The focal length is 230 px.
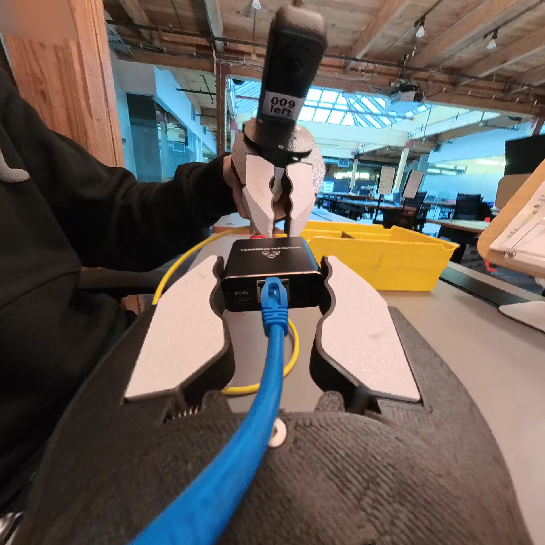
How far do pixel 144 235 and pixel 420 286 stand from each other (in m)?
0.509

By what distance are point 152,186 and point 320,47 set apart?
0.281 metres

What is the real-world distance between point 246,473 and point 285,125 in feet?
0.910

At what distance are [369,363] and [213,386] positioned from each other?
48 mm

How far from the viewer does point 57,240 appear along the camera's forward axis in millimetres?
278

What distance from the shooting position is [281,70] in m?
0.191

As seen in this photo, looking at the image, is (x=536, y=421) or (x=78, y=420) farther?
(x=536, y=421)

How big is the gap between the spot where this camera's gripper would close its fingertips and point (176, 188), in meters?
0.246

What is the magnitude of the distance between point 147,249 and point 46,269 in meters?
0.132

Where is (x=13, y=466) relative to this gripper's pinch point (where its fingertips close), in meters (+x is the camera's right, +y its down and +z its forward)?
(-0.202, 0.159, 0.034)

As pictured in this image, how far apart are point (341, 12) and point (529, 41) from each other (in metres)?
3.020

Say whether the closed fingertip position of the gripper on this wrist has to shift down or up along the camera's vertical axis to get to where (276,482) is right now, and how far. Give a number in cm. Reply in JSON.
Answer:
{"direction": "down", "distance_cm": 4.7}

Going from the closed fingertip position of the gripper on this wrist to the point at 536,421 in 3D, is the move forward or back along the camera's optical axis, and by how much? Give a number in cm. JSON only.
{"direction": "forward", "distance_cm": 6.1}

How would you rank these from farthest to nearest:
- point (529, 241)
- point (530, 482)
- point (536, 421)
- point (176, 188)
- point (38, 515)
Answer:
point (529, 241) → point (176, 188) → point (536, 421) → point (530, 482) → point (38, 515)

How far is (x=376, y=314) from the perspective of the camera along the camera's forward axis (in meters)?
0.086

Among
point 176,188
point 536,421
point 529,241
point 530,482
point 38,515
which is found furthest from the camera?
point 529,241

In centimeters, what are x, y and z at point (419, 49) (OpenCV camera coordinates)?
(268.6, -409.0, 418.9)

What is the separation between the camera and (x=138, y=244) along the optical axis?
35.8cm

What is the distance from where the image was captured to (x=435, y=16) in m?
3.401

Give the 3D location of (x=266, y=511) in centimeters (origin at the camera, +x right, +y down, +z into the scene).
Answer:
(-0.1, 4.1, 4.0)

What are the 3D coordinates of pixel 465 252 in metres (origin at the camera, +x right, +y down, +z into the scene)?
(1.981, -0.209, 2.352)

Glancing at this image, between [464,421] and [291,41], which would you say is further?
[291,41]

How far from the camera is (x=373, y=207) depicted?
10.450ft

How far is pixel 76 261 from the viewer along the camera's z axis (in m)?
0.295

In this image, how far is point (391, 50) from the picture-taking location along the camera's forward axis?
428.8 cm

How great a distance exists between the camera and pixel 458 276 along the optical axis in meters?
0.576

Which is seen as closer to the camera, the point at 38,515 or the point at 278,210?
the point at 38,515
